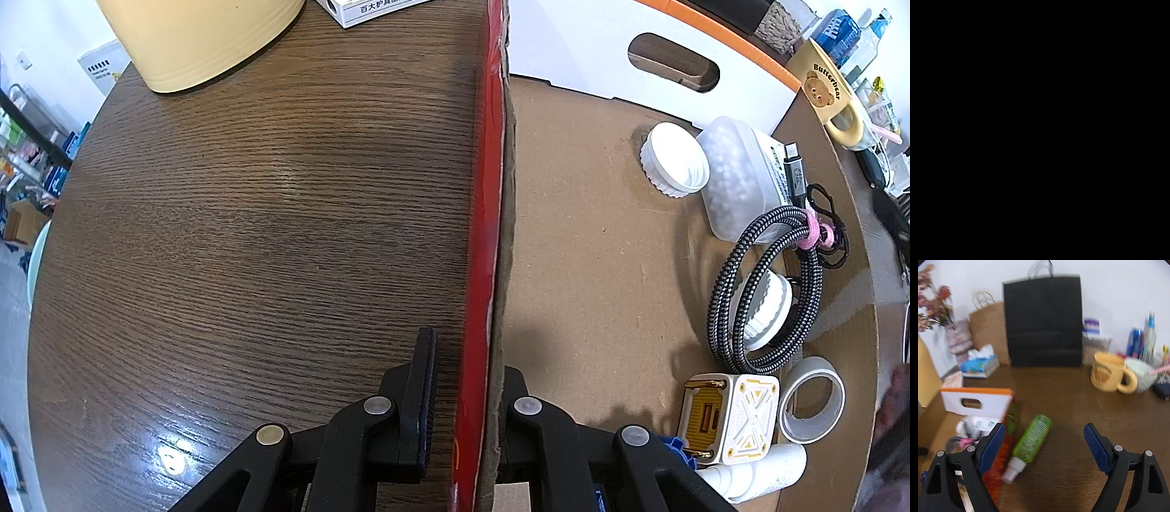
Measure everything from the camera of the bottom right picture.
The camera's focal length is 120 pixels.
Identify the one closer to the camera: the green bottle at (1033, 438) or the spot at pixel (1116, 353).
the green bottle at (1033, 438)
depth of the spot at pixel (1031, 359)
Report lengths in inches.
16.2 inches
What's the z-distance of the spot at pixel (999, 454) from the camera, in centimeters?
13.3 centimeters
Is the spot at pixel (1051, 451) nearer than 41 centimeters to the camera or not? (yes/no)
yes
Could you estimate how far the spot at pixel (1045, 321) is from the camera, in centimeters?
33.5 centimeters
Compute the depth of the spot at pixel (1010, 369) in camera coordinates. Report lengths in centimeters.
42.8 centimeters
